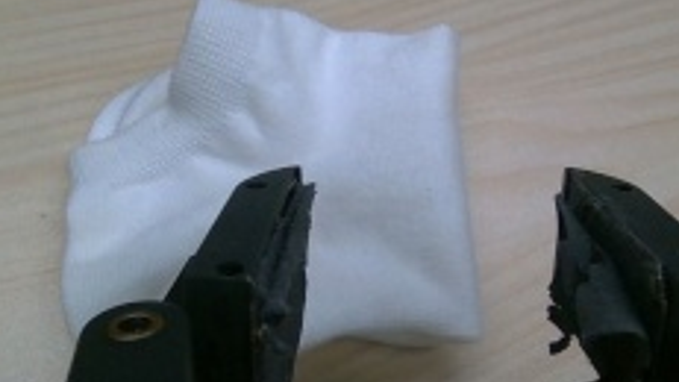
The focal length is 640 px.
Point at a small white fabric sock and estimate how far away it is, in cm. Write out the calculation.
Pixel: (286, 92)
Edges: (73, 157), (463, 182)
Apparent span = √((463 - 73)² + (182 - 157)²) = 391 px
Real span ≈ 8.9 cm
Depth = focal length × real span / apparent span = 640 × 8.9 / 391 = 14.6 cm
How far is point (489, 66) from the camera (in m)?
0.19
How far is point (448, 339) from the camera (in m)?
0.14
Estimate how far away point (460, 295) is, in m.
0.14
